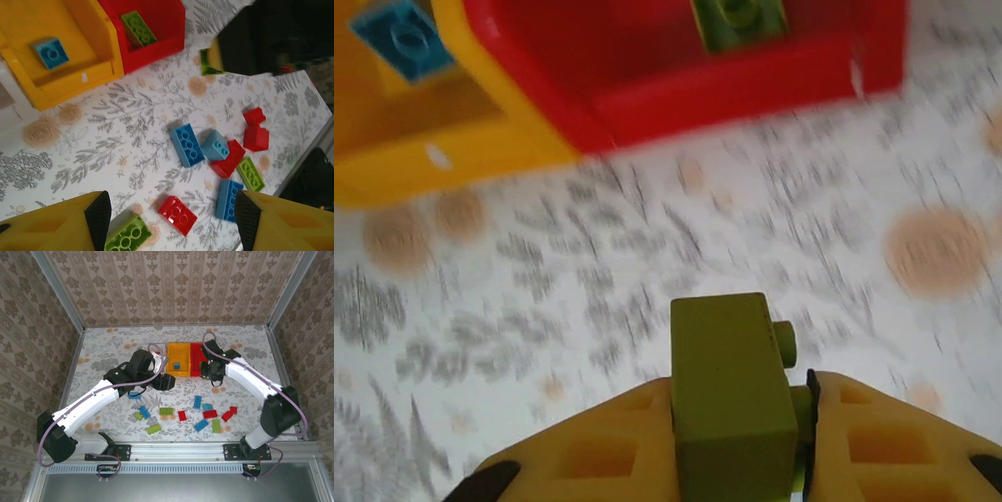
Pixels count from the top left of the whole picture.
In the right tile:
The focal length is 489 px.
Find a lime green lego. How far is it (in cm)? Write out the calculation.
Position in the image: (723, 355)
Opposite edges: (671, 408), (809, 402)
Apparent size = √((809 - 671)² + (408 - 402)²) = 138 px
Actual size ≈ 2.2 cm
Distance = focal length × actual size / apparent size = 489 × 2.2 / 138 = 7.8 cm
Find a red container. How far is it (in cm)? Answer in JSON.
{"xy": [709, 105], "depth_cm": 16.6}
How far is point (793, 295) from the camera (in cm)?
21.2
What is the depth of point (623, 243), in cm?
22.3
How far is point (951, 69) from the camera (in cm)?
18.6
